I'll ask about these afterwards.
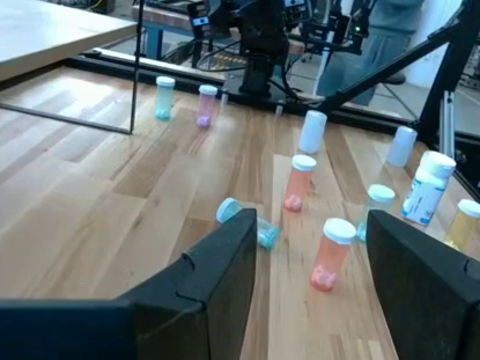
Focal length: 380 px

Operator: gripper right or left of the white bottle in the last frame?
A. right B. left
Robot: B
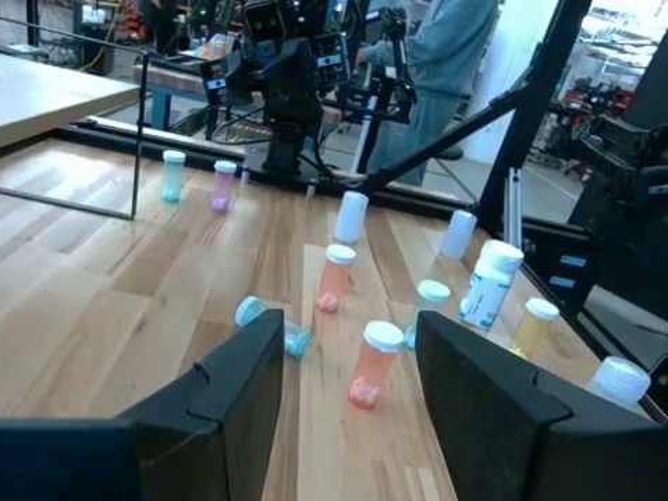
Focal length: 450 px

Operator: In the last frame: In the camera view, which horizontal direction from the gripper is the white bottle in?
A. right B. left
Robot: A
